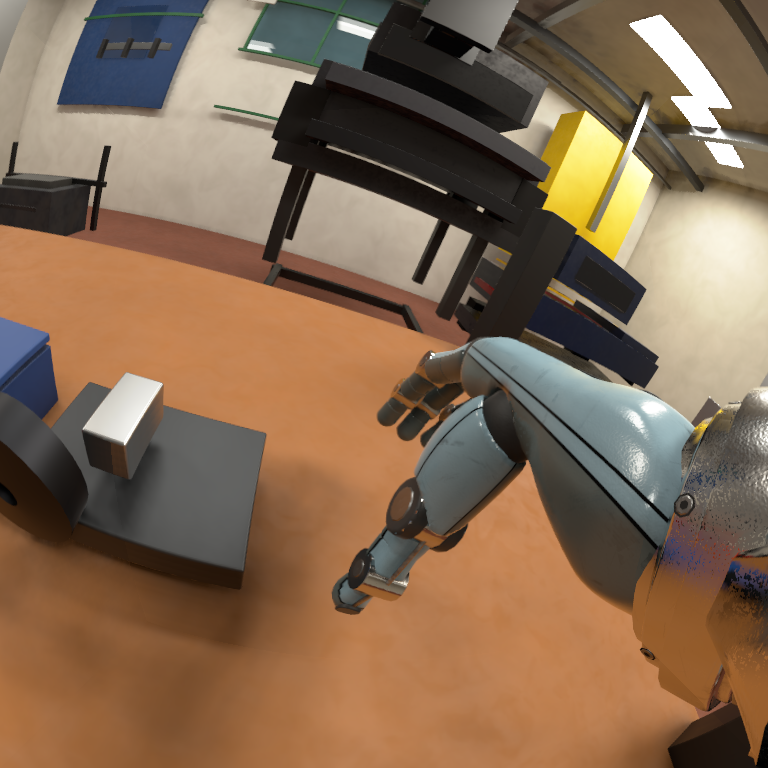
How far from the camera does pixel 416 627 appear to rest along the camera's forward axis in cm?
21.2

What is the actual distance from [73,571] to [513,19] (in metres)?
4.925

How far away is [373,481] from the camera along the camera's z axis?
12.89 inches

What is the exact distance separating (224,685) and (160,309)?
462mm

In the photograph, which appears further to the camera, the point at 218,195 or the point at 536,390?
the point at 218,195

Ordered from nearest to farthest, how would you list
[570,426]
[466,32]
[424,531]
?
[570,426], [424,531], [466,32]

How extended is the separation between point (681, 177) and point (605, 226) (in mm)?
2560

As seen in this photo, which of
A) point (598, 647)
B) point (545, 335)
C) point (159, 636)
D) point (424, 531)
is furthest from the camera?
point (545, 335)

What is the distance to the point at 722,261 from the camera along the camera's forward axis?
3.071 m

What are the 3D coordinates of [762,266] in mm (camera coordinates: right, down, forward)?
(4910, -1524, 2435)

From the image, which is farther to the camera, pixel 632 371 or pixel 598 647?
pixel 632 371

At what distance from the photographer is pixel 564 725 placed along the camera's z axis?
0.153 metres

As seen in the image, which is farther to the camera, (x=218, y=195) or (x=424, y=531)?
(x=218, y=195)

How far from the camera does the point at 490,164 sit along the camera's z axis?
1627 millimetres

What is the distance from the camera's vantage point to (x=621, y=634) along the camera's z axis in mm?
243

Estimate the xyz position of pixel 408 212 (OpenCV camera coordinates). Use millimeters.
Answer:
(320, -2243, 4215)

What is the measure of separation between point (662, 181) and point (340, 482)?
6.875 m

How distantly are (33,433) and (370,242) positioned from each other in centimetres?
468.2

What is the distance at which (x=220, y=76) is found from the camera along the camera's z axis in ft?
9.289

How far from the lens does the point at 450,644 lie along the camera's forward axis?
8.10 inches

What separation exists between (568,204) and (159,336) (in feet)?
14.904

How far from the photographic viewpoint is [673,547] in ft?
0.122

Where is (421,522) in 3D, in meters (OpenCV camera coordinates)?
(0.013, 0.047, 0.112)
